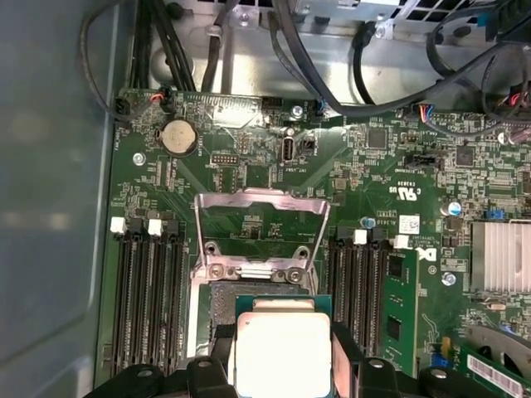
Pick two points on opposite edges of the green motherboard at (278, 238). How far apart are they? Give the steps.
True span ~ 22.5 cm
Edges: (107, 238), (472, 238)
Apparent span = 472 - 107 = 365 px
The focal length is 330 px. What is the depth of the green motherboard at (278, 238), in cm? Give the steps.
Distance = focal length * true span / apparent span = 330 * 22.5 / 365 = 20.3 cm
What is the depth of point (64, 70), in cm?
14.7
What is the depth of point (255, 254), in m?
0.199
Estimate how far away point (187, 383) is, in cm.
10.4
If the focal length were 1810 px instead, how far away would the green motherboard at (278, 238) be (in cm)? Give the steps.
Distance = focal length * true span / apparent span = 1810 * 22.5 / 365 = 111.6 cm
